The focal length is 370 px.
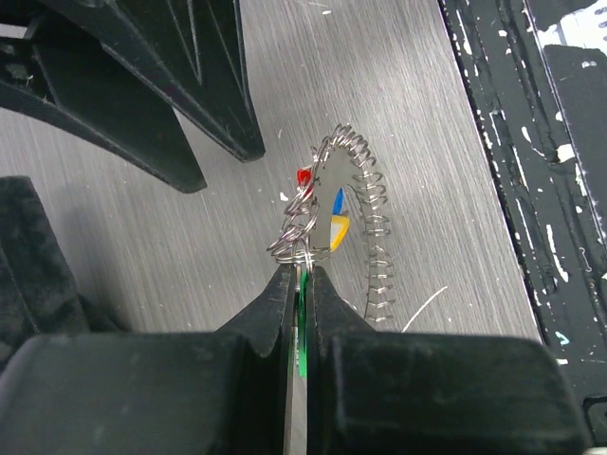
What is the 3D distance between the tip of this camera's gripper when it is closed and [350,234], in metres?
0.221

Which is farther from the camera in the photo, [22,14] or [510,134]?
[510,134]

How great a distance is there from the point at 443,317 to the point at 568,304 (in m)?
0.102

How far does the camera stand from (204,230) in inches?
16.29

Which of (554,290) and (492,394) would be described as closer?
(492,394)

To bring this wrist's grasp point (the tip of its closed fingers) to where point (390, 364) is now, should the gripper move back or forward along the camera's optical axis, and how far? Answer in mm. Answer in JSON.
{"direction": "back", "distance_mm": 117}

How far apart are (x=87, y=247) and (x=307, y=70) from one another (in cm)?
34.5

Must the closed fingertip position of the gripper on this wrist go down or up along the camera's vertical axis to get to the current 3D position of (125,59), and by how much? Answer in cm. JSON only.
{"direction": "up", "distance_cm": 7.4}

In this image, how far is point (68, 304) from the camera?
1.170 feet

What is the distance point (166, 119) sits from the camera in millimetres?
184

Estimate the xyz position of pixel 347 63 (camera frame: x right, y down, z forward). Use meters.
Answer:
(0.042, -0.160, 0.357)

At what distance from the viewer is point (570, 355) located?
1.027 ft

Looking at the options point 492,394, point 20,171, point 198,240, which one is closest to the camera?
point 492,394

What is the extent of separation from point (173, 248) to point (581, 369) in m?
0.414

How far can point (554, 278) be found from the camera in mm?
314

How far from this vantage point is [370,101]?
13.87 inches

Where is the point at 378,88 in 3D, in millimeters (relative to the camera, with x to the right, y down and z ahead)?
(71, -133, 349)

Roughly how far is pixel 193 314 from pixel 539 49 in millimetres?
424

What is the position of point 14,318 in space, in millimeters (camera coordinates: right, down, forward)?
(-254, 79, 322)

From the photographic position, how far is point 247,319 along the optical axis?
3.47 inches

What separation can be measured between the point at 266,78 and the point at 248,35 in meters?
0.050

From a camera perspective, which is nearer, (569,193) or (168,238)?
(569,193)

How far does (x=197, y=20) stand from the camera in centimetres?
14.0

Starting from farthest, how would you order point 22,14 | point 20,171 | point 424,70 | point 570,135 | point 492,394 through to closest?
point 20,171 > point 424,70 > point 570,135 > point 22,14 > point 492,394

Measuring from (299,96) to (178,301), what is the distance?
265mm

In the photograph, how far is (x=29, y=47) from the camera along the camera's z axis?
0.147 metres

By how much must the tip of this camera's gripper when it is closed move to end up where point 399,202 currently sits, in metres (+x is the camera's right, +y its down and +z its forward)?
(0.092, -0.042, 0.200)
